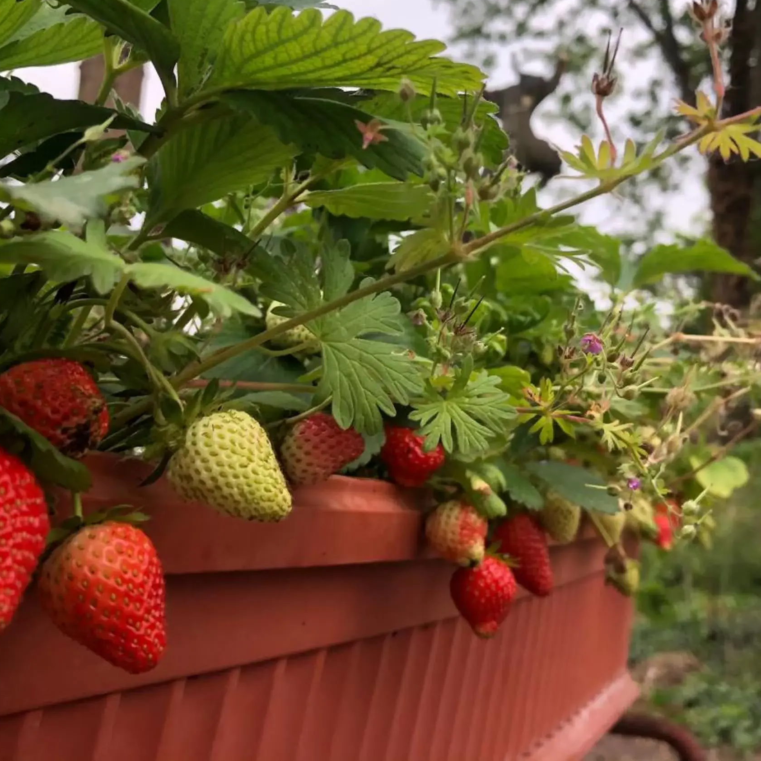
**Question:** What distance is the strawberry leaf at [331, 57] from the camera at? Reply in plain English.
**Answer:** From the lens, the strawberry leaf at [331, 57] is about 0.315 m away.

